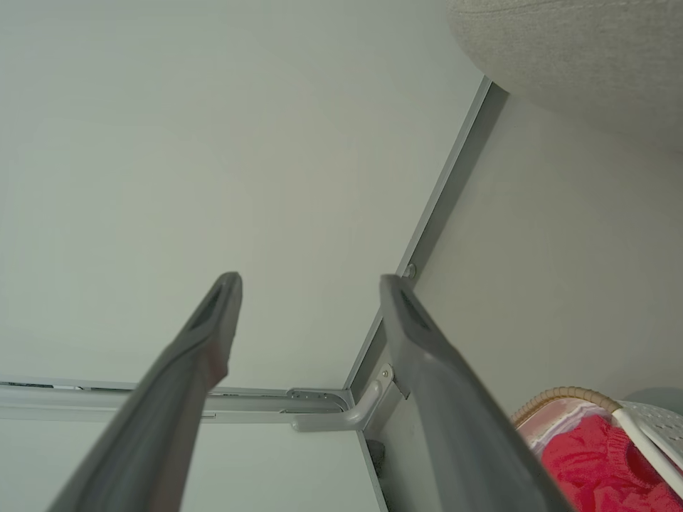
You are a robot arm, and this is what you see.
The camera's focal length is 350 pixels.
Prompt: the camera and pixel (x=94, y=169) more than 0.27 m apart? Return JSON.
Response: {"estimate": true}

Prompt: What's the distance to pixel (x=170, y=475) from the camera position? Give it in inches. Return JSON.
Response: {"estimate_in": 2.3}

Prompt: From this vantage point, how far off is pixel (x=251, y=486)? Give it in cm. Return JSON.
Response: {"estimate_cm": 67.2}

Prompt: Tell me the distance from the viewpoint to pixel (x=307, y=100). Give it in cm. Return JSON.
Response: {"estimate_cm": 58.2}

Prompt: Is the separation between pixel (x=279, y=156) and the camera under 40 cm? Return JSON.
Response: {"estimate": false}

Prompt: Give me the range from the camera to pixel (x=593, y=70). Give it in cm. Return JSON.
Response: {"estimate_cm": 22.5}

